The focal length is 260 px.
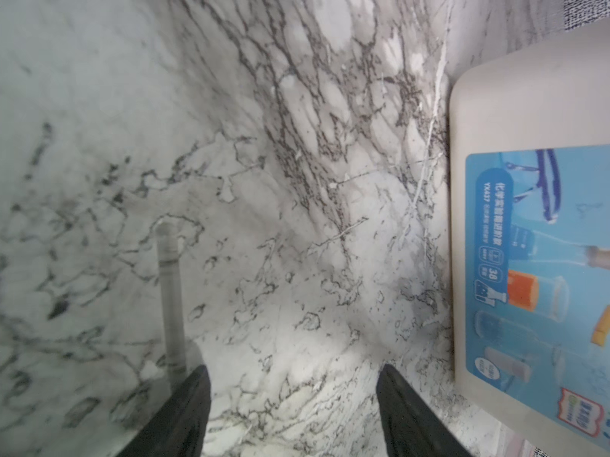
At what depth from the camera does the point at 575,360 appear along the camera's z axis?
16.5 centimetres

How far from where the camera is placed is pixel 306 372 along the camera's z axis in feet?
0.426

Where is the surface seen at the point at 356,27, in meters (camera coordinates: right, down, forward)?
(0.024, -0.088, 0.123)

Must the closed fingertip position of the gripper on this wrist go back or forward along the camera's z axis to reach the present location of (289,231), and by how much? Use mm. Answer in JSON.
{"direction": "forward", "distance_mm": 20}

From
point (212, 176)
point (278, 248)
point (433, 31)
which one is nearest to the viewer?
point (212, 176)

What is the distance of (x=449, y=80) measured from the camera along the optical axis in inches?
7.18

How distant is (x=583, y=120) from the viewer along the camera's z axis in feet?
0.428

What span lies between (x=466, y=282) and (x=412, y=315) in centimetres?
5.3

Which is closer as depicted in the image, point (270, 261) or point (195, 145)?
point (195, 145)

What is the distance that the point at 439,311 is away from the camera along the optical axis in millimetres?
221

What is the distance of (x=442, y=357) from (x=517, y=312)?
8.3 cm

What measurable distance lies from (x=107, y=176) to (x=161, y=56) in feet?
0.121

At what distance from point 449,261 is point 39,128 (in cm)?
25.1

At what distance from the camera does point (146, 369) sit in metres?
0.082

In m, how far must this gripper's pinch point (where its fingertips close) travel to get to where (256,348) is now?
0.023

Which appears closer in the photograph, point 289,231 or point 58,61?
point 58,61

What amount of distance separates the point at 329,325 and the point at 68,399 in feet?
0.348

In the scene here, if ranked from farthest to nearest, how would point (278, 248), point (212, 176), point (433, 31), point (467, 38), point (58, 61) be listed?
point (467, 38), point (433, 31), point (278, 248), point (212, 176), point (58, 61)

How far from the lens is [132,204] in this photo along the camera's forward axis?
75 millimetres

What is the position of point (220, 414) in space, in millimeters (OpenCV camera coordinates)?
(-35, 72, 102)

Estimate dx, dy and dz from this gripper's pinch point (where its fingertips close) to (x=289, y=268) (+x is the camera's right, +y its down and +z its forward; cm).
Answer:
(-0.2, -3.6, 2.2)

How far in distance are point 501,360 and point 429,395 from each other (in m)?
0.067

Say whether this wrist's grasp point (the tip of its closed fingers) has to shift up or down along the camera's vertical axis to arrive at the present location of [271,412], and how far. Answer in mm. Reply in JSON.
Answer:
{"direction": "down", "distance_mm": 28}

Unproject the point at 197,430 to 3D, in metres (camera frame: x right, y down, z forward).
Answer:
(-0.035, 0.061, 0.080)

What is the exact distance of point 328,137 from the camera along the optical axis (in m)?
0.120

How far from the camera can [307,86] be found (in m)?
0.110
